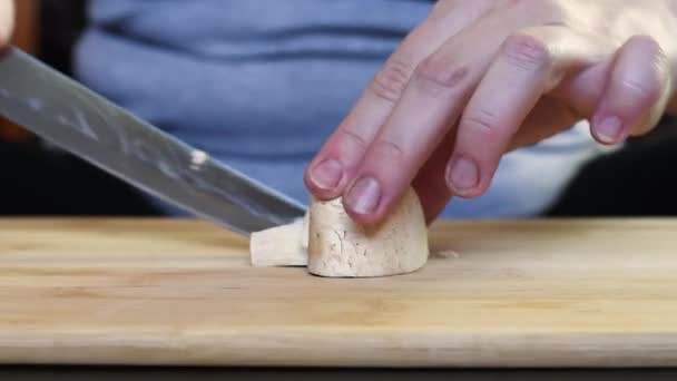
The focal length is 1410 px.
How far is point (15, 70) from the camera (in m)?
0.570
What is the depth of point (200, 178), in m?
0.577
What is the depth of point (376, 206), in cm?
50.6
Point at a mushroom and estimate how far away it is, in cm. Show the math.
Location: (349, 242)
Opposite edges: (251, 246), (427, 237)
Size in pixels = √((427 - 251)² + (246 - 237)²) = 176 px
Real size ≈ 6.5 cm
Distance = focal length × real size / size in pixels = 1410 × 6.5 / 176 = 52.1 cm
